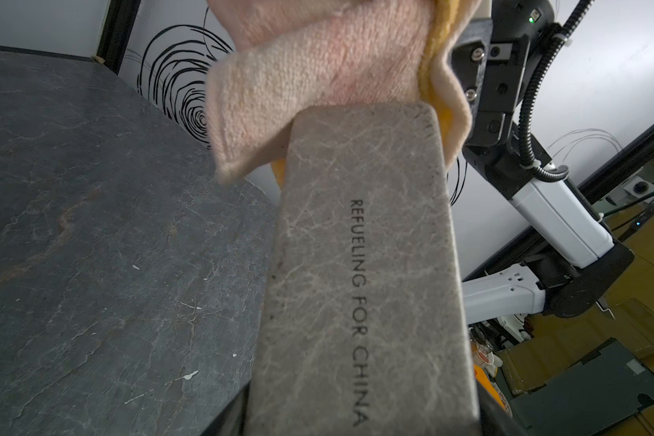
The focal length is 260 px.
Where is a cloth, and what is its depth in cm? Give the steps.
Location: (325, 49)
Edge pixels: (207, 90), (461, 90)
Size in pixels = 461 − 207 = 254 px
Real size ≈ 10.4 cm
Distance = focal length × real size ÷ size in pixels = 260 × 10.4 ÷ 254 = 10.6 cm
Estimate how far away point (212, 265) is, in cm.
42.0
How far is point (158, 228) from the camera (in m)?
0.398
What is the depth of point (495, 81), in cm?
17.5
